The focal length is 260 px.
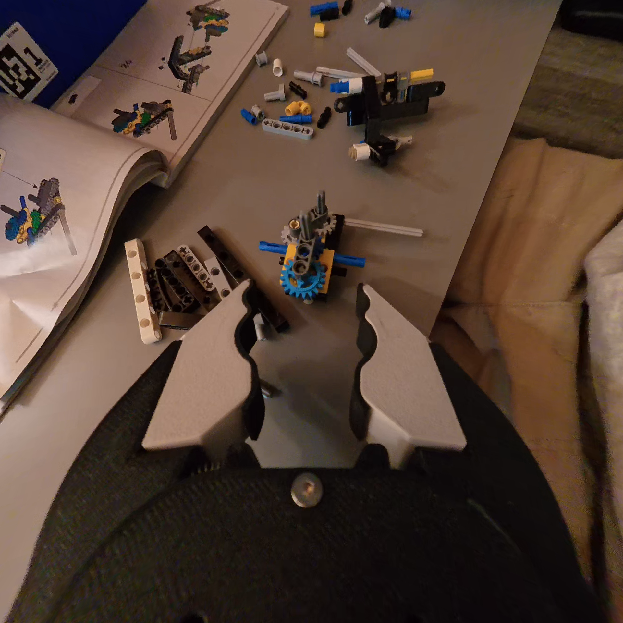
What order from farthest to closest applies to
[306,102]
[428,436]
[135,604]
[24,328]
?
1. [306,102]
2. [24,328]
3. [428,436]
4. [135,604]

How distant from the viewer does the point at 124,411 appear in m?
0.07

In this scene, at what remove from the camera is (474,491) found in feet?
0.18

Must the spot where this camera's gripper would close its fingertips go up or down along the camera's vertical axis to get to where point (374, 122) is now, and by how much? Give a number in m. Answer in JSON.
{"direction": "up", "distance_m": 0.101}

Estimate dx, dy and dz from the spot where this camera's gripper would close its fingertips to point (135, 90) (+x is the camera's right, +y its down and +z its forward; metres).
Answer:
(-0.140, -0.161, 0.055)

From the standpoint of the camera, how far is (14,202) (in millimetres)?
166

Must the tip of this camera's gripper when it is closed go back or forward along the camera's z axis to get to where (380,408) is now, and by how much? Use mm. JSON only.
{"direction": "back", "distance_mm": 83}

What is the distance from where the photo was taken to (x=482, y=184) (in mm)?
172

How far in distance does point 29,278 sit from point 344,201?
206 mm

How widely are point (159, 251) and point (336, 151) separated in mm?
140

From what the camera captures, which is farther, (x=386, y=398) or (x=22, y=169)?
(x=22, y=169)

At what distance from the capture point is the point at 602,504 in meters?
0.12

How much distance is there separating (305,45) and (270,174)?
0.13 metres

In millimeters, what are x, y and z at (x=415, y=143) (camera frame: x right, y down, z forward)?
(73, -119, 184)

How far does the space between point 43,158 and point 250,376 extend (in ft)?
0.68

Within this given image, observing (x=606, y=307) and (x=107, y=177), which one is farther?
(x=107, y=177)

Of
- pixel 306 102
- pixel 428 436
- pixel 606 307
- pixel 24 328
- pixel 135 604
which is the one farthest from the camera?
pixel 306 102

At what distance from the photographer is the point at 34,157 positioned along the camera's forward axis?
0.16 metres

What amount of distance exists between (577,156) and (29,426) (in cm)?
41.9

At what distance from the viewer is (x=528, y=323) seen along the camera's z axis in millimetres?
165

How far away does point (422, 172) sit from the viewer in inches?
6.99

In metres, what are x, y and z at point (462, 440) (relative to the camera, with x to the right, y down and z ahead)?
(0.036, 0.031, 0.063)

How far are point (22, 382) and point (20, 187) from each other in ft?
0.40

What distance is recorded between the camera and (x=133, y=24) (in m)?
0.23

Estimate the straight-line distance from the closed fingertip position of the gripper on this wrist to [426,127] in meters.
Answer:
0.15

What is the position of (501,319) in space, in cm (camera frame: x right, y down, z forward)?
(12.7, 0.5, 17.4)

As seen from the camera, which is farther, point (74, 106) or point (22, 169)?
point (74, 106)
